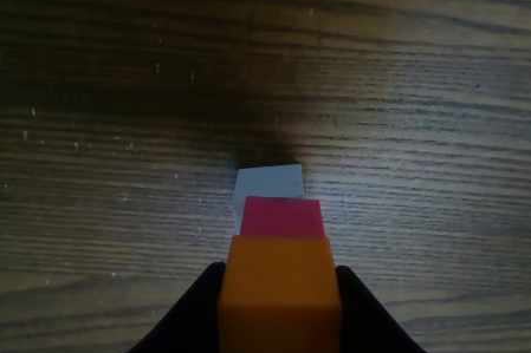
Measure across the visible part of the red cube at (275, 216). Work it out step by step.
Physical size ≈ 2.5 cm
Opposite edges: (243, 215), (322, 218)
Apparent size = √((322 - 243)² + (218 - 215)²) = 79 px
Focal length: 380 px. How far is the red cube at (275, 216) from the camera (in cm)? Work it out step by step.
Distance from the camera = focal length × physical size / apparent size = 380 × 2.5 / 79 = 12.0 cm
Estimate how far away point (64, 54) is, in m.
0.14
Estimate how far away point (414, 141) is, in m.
0.15
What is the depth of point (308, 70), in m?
0.14
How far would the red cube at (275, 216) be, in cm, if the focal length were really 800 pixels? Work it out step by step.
Distance from the camera = focal length × physical size / apparent size = 800 × 2.5 / 79 = 25.3 cm
